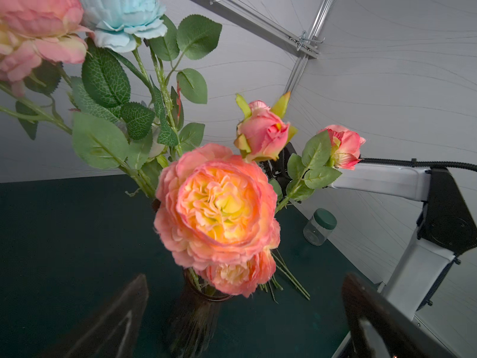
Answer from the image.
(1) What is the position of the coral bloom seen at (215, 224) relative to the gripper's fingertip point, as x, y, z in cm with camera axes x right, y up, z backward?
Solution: -1.8, 2.0, -3.5
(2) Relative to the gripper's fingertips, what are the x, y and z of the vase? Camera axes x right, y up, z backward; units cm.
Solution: -8.3, -17.2, -22.7
